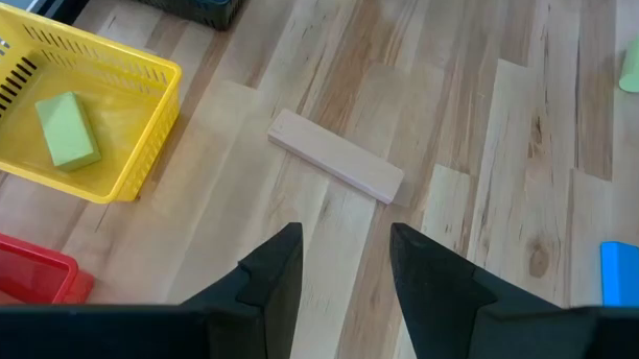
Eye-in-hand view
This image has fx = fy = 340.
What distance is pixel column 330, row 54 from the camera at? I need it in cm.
about 33.8 cm
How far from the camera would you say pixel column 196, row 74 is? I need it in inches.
about 12.4 in
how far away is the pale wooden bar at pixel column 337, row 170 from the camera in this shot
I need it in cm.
about 29.0 cm
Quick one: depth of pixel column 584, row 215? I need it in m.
about 0.314 m
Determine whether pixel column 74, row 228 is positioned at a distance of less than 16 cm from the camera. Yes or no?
no
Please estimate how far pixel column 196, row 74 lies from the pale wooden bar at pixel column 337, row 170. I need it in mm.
about 160 mm
